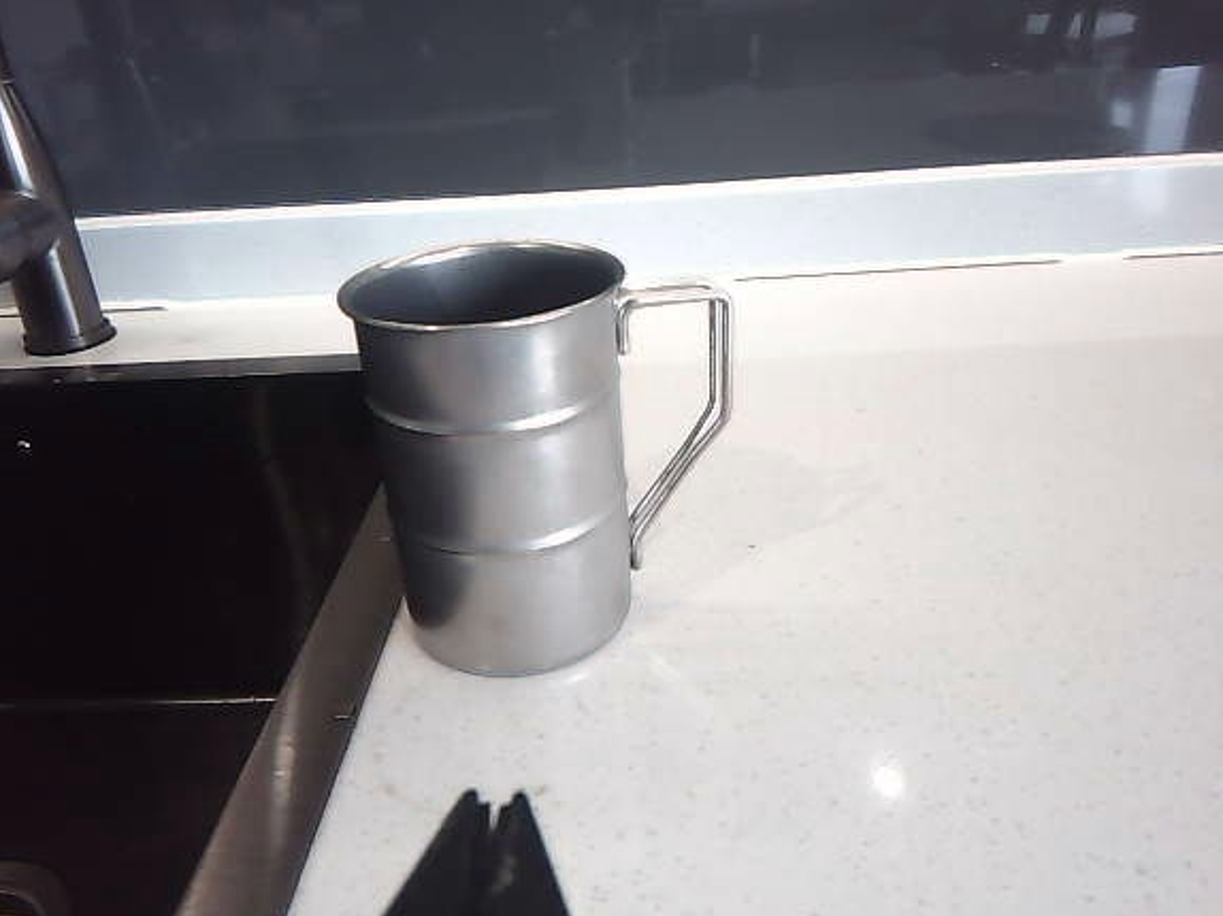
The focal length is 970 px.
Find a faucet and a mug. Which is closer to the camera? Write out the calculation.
Faucet: pixel (11, 235), depth ≈ 48.8 cm
Mug: pixel (488, 341), depth ≈ 22.4 cm
Depths: 22.4 < 48.8
Closer: mug
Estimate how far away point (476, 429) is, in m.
0.236
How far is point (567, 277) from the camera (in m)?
0.277
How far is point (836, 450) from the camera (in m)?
0.383
